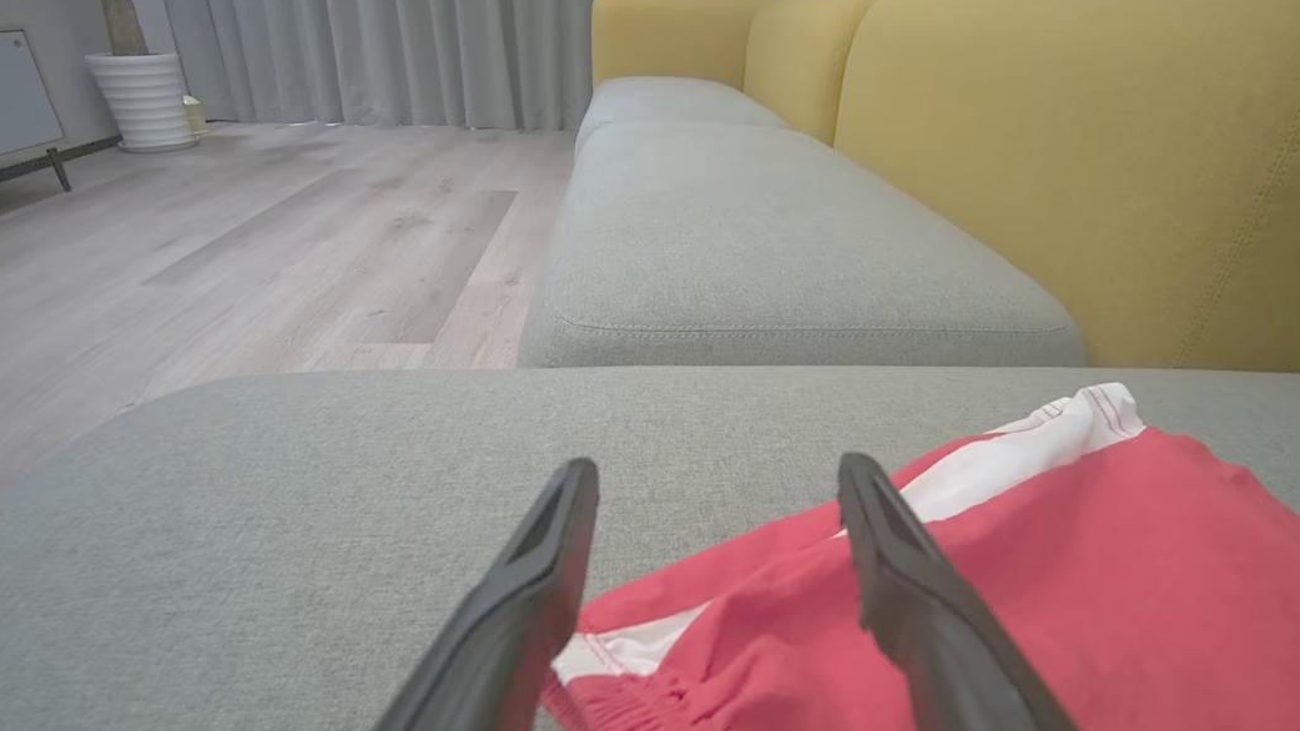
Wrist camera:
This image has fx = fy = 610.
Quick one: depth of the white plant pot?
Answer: The white plant pot appears at a camera distance of 2352 mm.
